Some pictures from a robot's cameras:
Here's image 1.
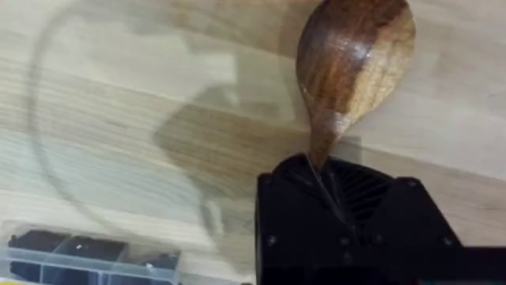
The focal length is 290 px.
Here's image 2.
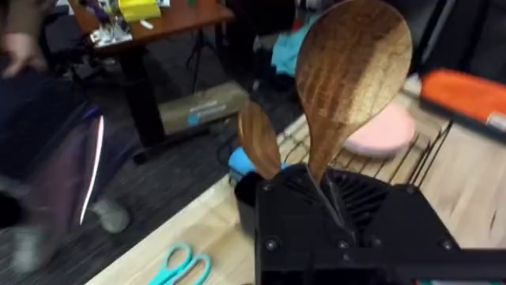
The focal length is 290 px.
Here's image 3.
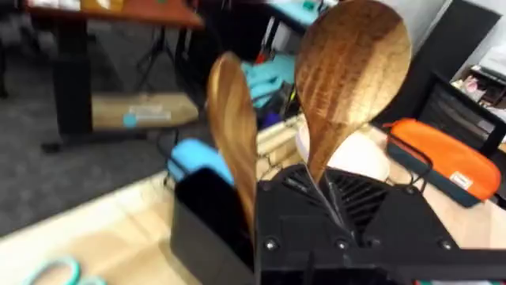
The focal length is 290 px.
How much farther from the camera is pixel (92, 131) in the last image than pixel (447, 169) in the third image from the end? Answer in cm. 129.2 centimeters
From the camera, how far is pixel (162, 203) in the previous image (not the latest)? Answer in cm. ~150.9 centimeters
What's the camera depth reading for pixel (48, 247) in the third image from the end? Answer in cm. ~20.5 centimeters
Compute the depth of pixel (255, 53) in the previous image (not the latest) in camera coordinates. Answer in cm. ~223.4 centimeters
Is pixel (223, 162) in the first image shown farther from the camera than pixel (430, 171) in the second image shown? No
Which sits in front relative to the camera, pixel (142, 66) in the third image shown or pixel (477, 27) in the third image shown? Pixel (477, 27) in the third image shown
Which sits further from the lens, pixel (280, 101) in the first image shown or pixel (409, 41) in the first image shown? Pixel (280, 101) in the first image shown
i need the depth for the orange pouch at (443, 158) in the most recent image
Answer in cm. ~62.2 centimeters
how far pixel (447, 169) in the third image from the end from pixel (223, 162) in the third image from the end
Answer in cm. ~17.3 centimeters
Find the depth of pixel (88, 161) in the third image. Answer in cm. ~143.6 centimeters
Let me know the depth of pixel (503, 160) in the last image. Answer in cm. ~136.6 centimeters
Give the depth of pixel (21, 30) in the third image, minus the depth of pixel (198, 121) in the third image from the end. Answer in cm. 191.2 centimeters
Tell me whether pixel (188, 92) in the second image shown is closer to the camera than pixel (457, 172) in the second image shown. No
